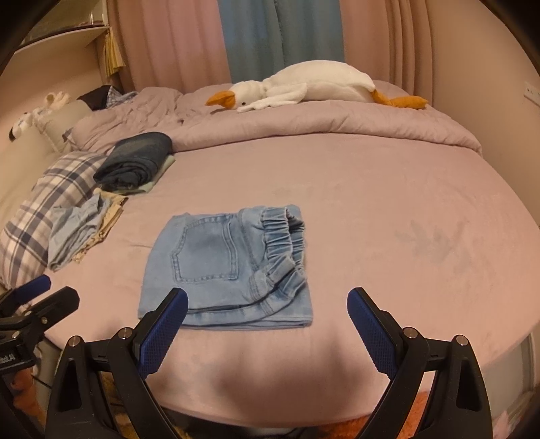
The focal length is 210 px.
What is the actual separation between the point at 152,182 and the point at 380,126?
703 mm

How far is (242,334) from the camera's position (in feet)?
0.72

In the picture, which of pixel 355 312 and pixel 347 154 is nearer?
pixel 355 312

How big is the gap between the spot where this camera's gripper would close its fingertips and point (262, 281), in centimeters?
9.1

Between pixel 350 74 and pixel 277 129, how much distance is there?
16.52 inches

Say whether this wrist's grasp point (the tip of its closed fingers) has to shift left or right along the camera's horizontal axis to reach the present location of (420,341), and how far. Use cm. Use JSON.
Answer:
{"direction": "right", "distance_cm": 6.0}

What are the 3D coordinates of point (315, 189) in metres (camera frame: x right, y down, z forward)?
(0.091, -0.080, 0.390)

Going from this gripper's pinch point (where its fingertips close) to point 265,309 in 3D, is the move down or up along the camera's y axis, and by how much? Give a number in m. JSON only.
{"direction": "down", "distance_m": 0.049}

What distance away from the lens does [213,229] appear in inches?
11.04

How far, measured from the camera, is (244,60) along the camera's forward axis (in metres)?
1.01

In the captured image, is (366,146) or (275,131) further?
(275,131)

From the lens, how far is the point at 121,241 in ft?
1.21

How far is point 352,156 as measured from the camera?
0.47 meters

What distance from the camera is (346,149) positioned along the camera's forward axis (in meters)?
0.50

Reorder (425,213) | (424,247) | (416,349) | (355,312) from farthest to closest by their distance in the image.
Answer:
(425,213), (424,247), (355,312), (416,349)

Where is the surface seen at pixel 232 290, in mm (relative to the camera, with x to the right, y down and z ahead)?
(-40, 67, 229)

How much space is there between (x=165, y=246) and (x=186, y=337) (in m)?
0.14

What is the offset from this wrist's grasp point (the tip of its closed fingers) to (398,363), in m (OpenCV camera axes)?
(0.048, 0.013, -0.074)

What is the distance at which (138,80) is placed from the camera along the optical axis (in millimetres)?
1014

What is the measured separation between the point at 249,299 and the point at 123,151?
583 mm

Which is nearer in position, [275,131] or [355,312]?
[355,312]

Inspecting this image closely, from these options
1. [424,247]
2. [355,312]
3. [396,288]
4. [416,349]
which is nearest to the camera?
[416,349]

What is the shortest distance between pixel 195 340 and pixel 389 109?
0.85 metres

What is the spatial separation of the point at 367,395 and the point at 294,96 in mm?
818

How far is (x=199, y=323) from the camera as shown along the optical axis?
21.8 cm

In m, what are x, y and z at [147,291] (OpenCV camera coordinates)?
(-0.171, 0.087, 0.255)

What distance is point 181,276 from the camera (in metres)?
0.26
